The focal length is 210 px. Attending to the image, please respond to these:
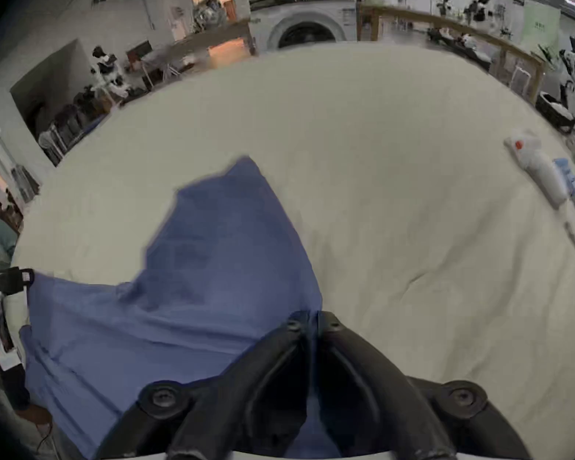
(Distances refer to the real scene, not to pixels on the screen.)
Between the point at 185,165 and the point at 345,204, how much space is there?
9.00 inches

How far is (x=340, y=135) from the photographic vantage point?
23.4 centimetres

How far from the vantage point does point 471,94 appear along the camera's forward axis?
0.26 meters

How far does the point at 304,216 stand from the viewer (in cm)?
20.3

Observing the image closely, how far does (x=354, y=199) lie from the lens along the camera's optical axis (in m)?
0.18

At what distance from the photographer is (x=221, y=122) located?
1.035ft

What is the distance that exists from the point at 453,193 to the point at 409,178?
49 mm

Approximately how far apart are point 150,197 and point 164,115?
34.1 cm

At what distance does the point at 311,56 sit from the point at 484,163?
22.15 inches

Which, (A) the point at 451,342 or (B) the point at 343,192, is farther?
(B) the point at 343,192

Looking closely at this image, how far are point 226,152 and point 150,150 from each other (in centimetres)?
20.6

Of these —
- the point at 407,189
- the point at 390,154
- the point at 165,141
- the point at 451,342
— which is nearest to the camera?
the point at 451,342

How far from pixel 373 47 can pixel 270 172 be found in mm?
667

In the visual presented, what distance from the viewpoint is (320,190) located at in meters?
0.20

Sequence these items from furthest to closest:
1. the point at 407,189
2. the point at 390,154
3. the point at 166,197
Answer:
the point at 166,197 → the point at 390,154 → the point at 407,189

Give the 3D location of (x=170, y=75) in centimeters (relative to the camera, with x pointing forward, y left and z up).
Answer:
(341.1, 278.7, 340.4)

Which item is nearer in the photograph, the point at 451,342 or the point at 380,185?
the point at 451,342

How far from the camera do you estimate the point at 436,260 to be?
5.46 inches

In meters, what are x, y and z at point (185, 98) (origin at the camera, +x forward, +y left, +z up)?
(0.473, 0.298, 0.363)

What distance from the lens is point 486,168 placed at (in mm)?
164

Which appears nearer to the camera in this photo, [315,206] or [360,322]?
[360,322]

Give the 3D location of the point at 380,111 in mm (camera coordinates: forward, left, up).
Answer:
(249, -131, 172)

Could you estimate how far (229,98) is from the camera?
0.38m
